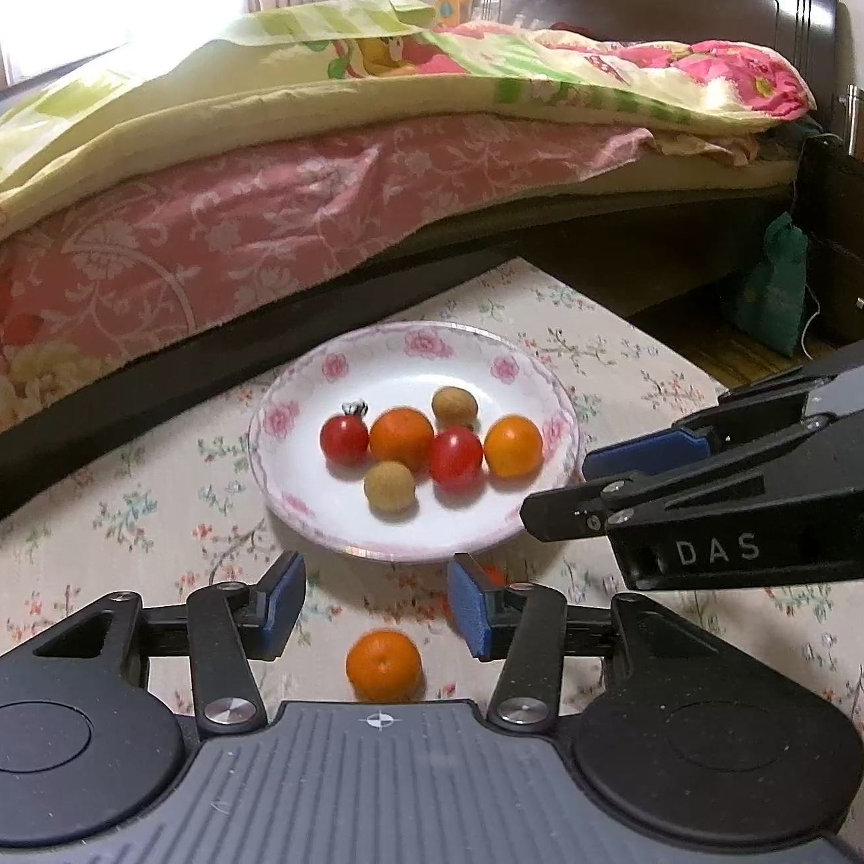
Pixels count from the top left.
Q1. how far away is the pink flowered cover at (179,250) from the white flowered plate at (386,367)
a) 16.2 centimetres
b) 41.6 centimetres
c) 25.9 centimetres
A1. a)

Q2. I'm about to grab the small red tomato at (456,451). How wide is it?
a) 9.7 centimetres
b) 5.2 centimetres
c) 18.1 centimetres
d) 2.8 centimetres
A2. d)

